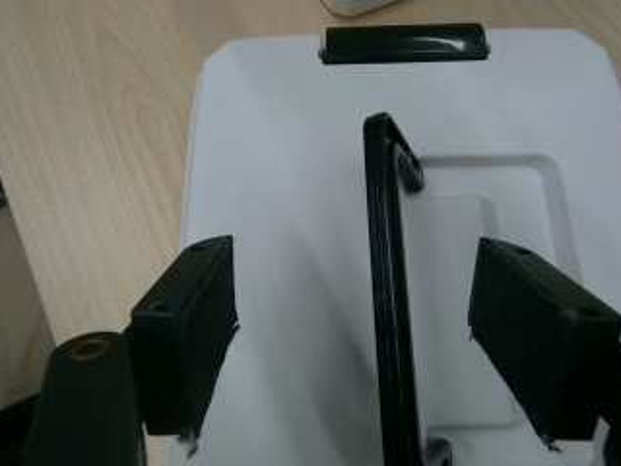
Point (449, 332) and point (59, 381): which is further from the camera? point (449, 332)
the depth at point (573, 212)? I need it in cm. 16.0
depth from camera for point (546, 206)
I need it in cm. 16.5
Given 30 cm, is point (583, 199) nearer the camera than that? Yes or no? Yes
